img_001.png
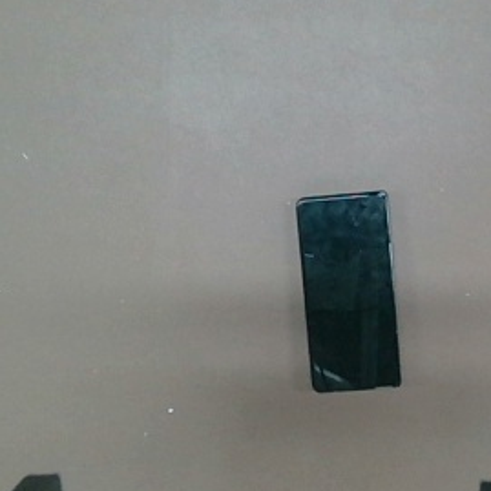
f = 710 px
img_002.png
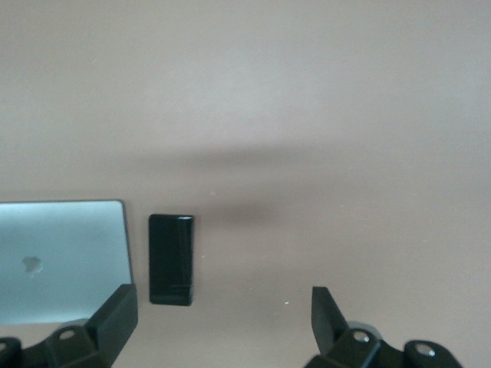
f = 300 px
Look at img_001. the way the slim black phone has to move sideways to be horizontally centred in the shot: left.
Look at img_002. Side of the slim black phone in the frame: left.
